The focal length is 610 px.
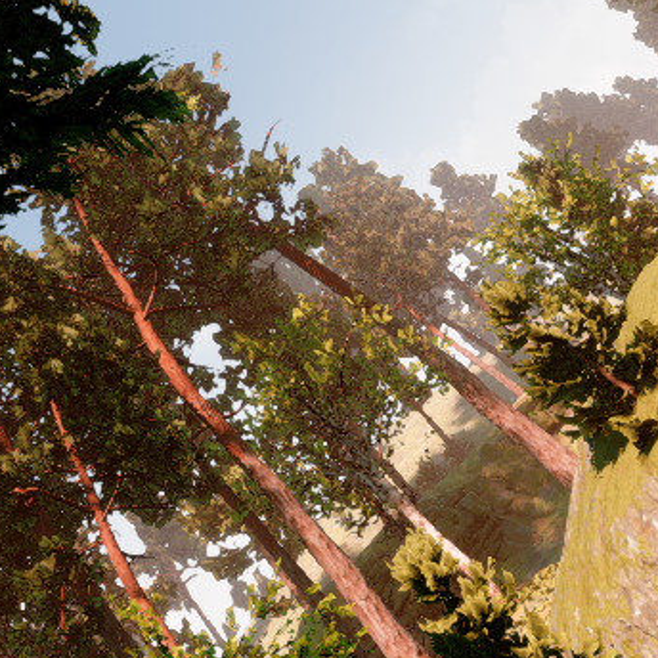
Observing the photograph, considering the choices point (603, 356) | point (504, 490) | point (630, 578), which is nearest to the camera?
point (630, 578)

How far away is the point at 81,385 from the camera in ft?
80.2

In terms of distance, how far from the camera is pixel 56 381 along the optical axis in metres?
23.5

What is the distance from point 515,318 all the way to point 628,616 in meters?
5.77

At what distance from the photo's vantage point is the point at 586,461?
16598mm

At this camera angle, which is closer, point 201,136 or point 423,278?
point 201,136

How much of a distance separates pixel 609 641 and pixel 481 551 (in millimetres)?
32212

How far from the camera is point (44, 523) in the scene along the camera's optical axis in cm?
2397

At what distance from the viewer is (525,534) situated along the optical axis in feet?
144

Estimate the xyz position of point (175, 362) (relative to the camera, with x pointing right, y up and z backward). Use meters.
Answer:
(-7.57, -1.49, -29.11)

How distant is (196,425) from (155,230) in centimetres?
1501

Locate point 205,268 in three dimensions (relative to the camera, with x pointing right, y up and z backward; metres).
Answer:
(-7.48, 3.67, -35.33)

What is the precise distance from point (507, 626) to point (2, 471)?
19.0 m

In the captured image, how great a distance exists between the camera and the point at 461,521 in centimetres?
4350

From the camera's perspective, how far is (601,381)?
1426 centimetres

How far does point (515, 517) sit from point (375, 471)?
1893 centimetres

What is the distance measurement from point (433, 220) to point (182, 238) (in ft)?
155

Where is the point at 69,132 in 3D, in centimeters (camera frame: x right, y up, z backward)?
(-173, 130, -370)

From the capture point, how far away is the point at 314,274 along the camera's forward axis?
133 ft

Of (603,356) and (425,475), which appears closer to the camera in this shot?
(603,356)

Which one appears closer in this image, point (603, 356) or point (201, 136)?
point (603, 356)

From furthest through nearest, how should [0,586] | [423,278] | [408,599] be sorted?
[423,278] > [408,599] > [0,586]

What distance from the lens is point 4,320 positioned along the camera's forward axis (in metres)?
26.9
